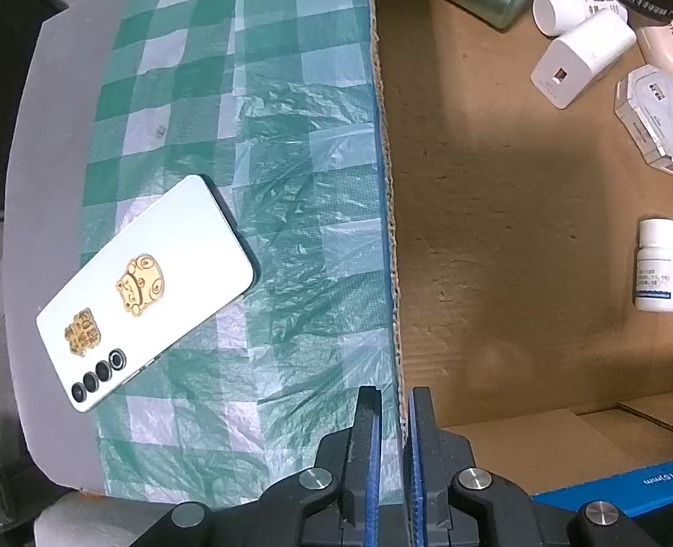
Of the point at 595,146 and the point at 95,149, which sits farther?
the point at 95,149

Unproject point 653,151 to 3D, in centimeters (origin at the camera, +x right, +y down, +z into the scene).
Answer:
(18.2, -7.5, 18.1)

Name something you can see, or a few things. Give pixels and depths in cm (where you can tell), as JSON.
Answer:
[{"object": "white charger block", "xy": [585, 53], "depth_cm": 15.5}, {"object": "cardboard box", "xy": [527, 255], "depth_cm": 20.1}, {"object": "white phone", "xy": [147, 292], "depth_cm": 22.2}, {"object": "green checked cloth", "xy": [285, 107], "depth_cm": 22.4}, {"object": "clear hexagonal case", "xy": [662, 117]}, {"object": "pale pink case", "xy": [670, 46], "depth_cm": 16.8}]

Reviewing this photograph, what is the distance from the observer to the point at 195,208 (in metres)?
0.22

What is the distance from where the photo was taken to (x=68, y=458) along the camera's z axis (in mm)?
231

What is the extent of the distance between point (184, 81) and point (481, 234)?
0.20 meters

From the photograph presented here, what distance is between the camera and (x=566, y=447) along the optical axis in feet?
0.48

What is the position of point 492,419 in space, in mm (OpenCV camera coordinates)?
(82, 78, 198)

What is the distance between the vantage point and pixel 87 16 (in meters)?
0.25

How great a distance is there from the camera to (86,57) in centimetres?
24.8

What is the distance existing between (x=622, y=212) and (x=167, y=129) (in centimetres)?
27.8

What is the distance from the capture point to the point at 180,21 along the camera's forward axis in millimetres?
238

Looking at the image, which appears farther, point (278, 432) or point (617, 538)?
point (278, 432)

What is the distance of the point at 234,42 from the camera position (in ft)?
0.76

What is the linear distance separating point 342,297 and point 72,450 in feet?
0.74

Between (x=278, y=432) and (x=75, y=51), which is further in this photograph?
(x=75, y=51)

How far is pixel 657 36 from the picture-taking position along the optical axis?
171 mm

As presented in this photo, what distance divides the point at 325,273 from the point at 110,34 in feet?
0.84
